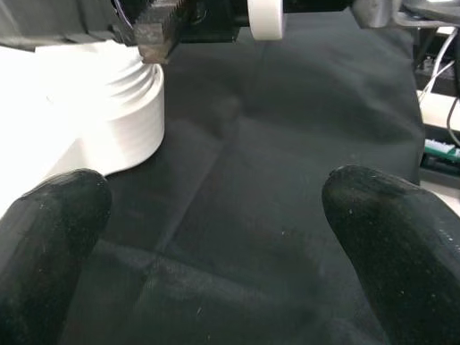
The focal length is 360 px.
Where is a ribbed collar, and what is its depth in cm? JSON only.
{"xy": [116, 110], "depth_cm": 15.5}
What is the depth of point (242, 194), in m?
0.160
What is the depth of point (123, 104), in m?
0.155
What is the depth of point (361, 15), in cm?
11.7
